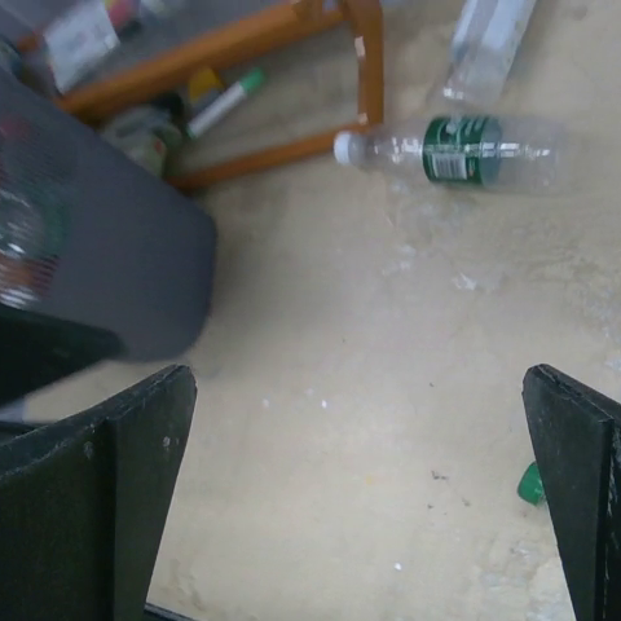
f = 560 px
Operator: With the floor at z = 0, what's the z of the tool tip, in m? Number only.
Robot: 0.351
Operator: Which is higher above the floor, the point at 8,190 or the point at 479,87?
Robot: point at 8,190
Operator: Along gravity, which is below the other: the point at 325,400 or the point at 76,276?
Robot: point at 325,400
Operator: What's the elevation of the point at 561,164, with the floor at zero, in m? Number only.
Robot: 0.017
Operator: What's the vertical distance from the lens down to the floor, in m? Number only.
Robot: 0.484
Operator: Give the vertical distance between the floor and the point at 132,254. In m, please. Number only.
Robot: 0.125
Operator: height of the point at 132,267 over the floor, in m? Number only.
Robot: 0.121
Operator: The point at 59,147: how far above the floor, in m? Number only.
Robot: 0.221
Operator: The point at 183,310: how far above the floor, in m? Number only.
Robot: 0.036
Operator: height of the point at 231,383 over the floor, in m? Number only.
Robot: 0.000
